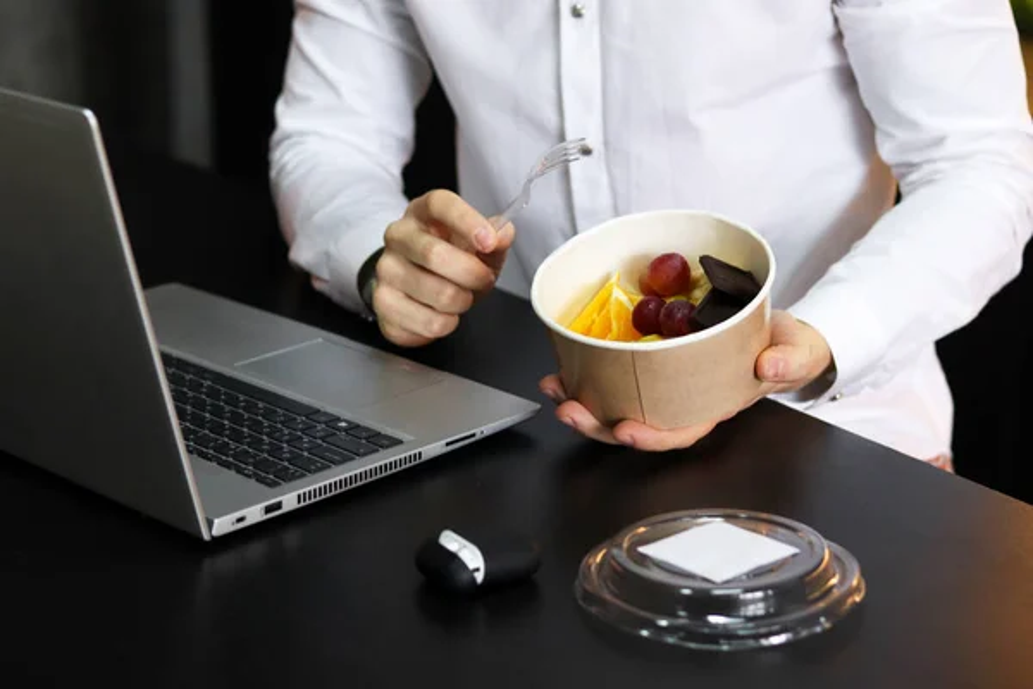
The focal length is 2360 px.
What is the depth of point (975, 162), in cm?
160.4
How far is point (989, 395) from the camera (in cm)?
220.8
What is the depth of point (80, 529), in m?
1.312
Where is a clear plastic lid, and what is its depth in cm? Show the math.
Pixel: (720, 579)
Endpoints: (579, 579), (861, 583)
Span in pixels = sqrt((861 - 579)^2 + (583 - 579)^2) = 282 px
Real span ≈ 14.5 cm
Distance = focal length * real span / span in pixels = 2360 * 14.5 / 282 = 121.3 cm
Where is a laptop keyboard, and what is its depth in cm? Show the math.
Pixel: (262, 428)
Endpoints: (173, 398), (400, 443)
Span in pixels = sqrt((400 - 173)^2 + (443 - 398)^2) = 231 px
Real span ≈ 13.7 cm
Distance = focal length * real span / span in pixels = 2360 * 13.7 / 231 = 140.0 cm
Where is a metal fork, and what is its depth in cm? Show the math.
Pixel: (541, 171)
Endpoints: (494, 226), (577, 140)
Span in pixels = sqrt((577 - 494)^2 + (226 - 140)^2) = 120 px
Real span ≈ 8.4 cm
Distance = focal length * real span / span in pixels = 2360 * 8.4 / 120 = 165.2 cm
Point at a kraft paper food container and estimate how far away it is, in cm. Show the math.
Pixel: (663, 362)
Endpoints: (539, 267), (760, 383)
Span in pixels = sqrt((760 - 539)^2 + (383 - 267)^2) = 250 px
Real span ≈ 14.3 cm
Distance = focal length * real span / span in pixels = 2360 * 14.3 / 250 = 135.0 cm
